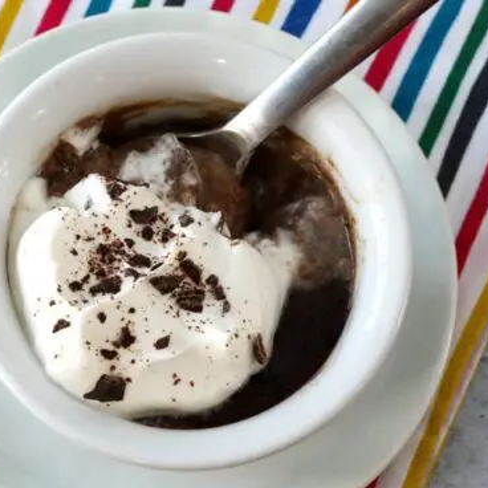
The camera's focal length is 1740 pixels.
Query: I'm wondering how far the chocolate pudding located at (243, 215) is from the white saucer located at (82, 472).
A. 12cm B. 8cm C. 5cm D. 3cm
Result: B. 8cm
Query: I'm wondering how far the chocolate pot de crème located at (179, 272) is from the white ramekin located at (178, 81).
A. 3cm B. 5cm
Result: B. 5cm
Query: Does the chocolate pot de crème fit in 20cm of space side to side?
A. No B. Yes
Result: B. Yes
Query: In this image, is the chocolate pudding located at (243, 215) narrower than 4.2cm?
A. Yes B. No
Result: B. No
